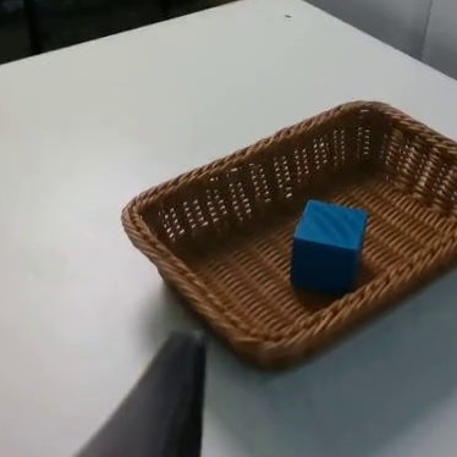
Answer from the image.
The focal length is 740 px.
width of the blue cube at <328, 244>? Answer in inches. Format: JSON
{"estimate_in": 2}
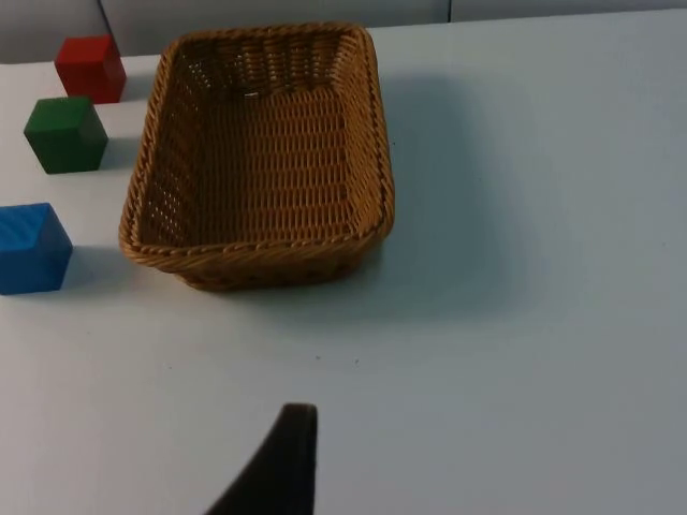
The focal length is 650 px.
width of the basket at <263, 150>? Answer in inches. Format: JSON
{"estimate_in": 8}
